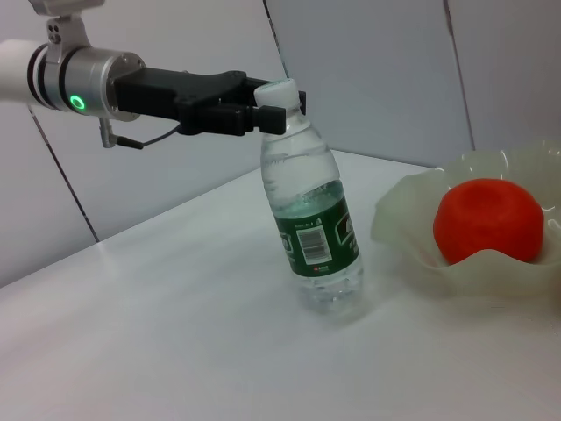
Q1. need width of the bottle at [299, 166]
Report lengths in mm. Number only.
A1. 59

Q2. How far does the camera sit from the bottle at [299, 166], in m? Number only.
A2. 0.40

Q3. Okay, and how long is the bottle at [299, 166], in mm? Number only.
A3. 202

